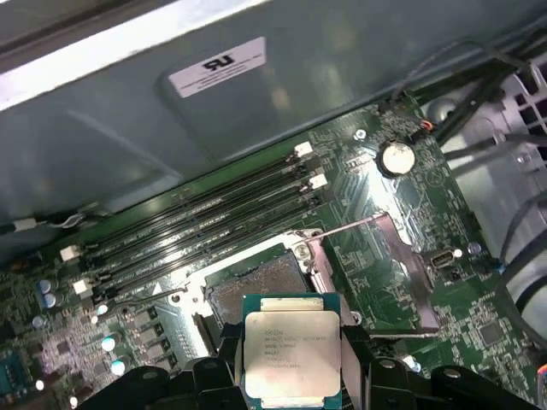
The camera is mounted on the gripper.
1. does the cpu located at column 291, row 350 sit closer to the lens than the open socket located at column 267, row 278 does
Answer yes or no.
yes
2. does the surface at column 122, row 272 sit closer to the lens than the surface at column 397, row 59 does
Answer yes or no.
no
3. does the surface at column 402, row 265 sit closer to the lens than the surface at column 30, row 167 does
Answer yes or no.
no
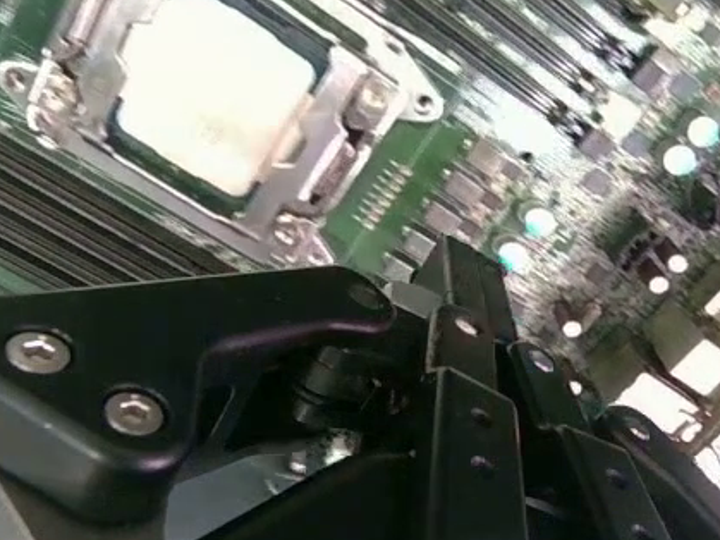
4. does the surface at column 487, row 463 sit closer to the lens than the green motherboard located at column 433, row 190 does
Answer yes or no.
yes
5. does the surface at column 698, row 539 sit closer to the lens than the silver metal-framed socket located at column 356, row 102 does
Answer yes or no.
yes
